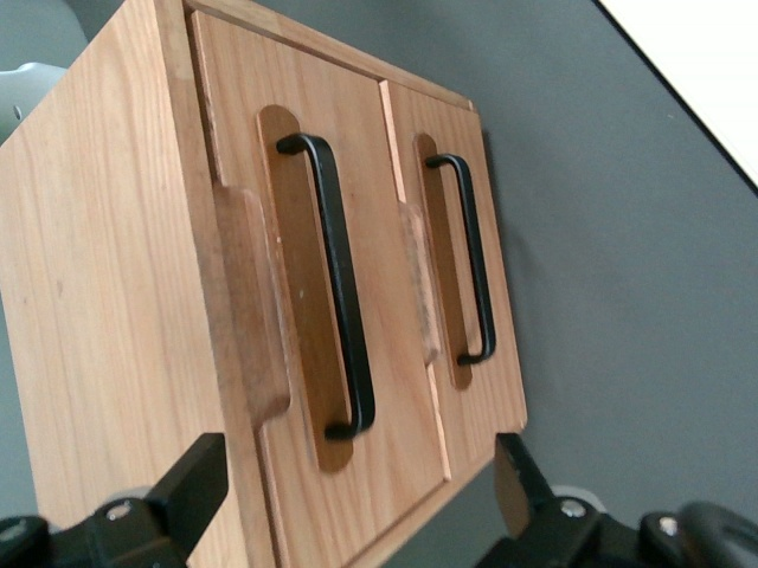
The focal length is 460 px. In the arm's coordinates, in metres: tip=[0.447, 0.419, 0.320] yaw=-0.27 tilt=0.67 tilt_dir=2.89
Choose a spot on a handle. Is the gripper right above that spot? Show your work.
Handle: pixel (299, 142)
Going straight down, the gripper lands at: (602, 297)
Error right in the picture ≈ -0.088 m
Error up in the picture ≈ 0.115 m
Picture right, in the arm's axes = (cos(yaw), sin(yaw)) = (cos(-0.27), sin(-0.27)) = (0.964, -0.267)
Picture up, in the arm's axes = (-sin(yaw), cos(yaw)) = (0.267, 0.964)
Move = error right × picture right + error up × picture up = -0.088 × (0.964, -0.267) + 0.115 × (0.267, 0.964) = (-0.054, 0.134) m
New position = tip + move = (0.447, 0.419) + (-0.054, 0.134) = (0.393, 0.553) m
Distance to move = √((-0.054)² + 0.134²) = 0.144 m
Lined up (within 0.02 m)? 0.144 ≥ 0.02, so no
